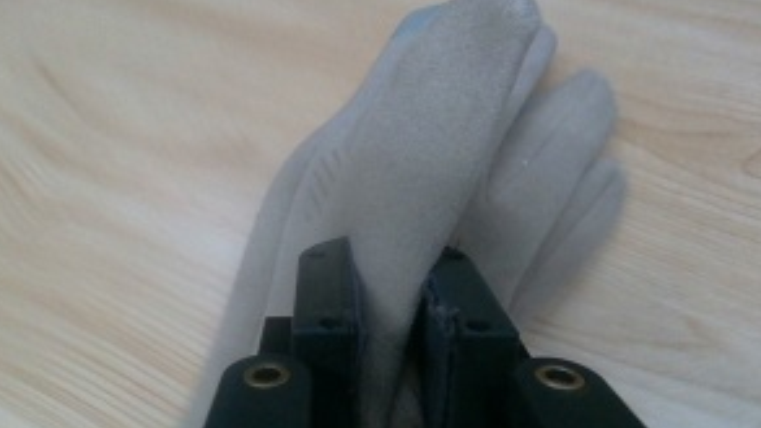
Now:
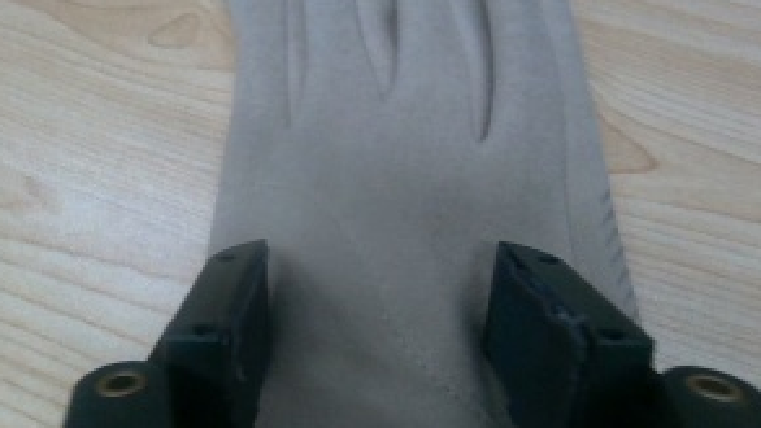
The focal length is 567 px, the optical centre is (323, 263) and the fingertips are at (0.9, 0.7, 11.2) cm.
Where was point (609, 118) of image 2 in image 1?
out of view
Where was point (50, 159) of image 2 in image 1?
[702, 298]
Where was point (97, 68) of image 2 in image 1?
[702, 199]
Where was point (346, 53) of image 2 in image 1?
out of view
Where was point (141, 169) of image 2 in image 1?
out of view
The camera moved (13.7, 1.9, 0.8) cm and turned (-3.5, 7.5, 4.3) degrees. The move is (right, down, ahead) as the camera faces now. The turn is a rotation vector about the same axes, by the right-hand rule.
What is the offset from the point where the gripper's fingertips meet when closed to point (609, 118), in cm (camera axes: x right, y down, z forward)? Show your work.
Same point in image 1: out of view, so can't triangulate
Depth ≈ 13.8 cm
Right of the camera = (x - centre x) × depth / focal length = (609 - 323) × 13.8 / 567 = 7.0 cm
Down from the camera = (y - centre y) × depth / focal length = (118 - 263) × 13.8 / 567 = -3.5 cm
Offset = (right, down, depth) - fingertips = (7.0, -3.5, 13.8) - (0.9, 0.7, 11.2) = (6.1, -4.2, 2.6) cm
Would closing now pinch that exact spot? no
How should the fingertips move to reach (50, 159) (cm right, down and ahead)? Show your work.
Same point in image 1: (702, 298)
Lens distortion: small
Without the rotation = (702, 298) rotated by (3.5, -7.5, -4.3) degrees = (603, 238)
Parallax in x = 603 - 50 = 553 px
Pixels from centre = 603 - 323 = 280 px
Depth = (focal length × move right - pixels from centre × move ahead) / parallax = (567 × 13.7 - 280 × 0.8) / 553 = (7767.9 - 224) / 553 = 7543.9 / 553 = 13.6 cm
Right of the camera = (x - centre x) × depth / focal length = (50 - 323) × 13.6 / 567 = -6.5 cm
Down from the camera = (y - centre y) × depth / focal length = (159 - 263) × 13.6 / 567 = -2.5 cm
Offset = (right, down, depth) - fingertips = (-6.5, -2.5, 13.6) - (0.9, 0.7, 11.2) = (-7.4, -3.2, 2.4) cm
Would closing now pinch that exact spot? no
